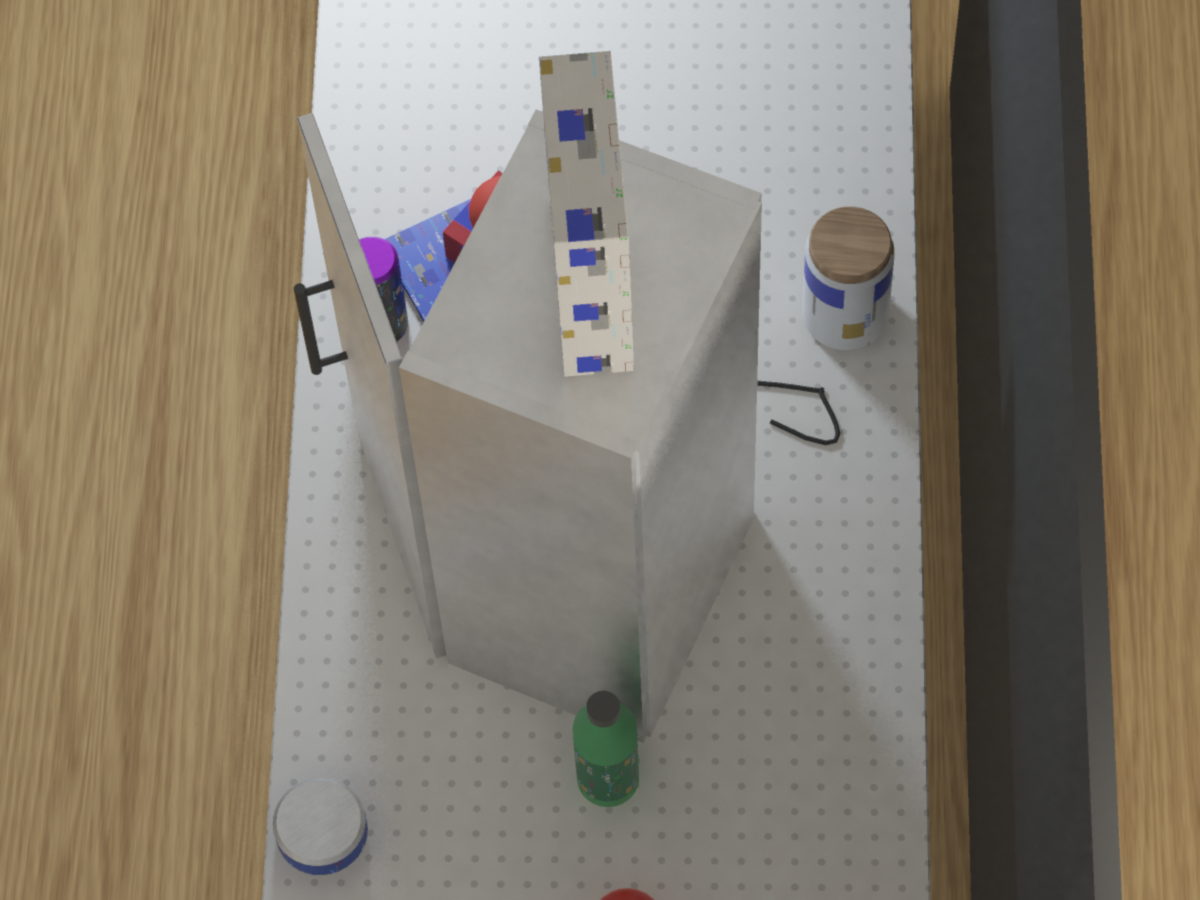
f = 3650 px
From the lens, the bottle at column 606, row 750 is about 3.25 m away.
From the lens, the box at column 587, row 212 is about 2.70 m away.
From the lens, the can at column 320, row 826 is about 3.33 m away.
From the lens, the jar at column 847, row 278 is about 3.44 m away.
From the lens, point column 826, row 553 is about 3.47 m away.
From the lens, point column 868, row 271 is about 3.44 m away.
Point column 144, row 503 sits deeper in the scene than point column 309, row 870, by 0.91 m.
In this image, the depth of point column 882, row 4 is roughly 3.74 m.
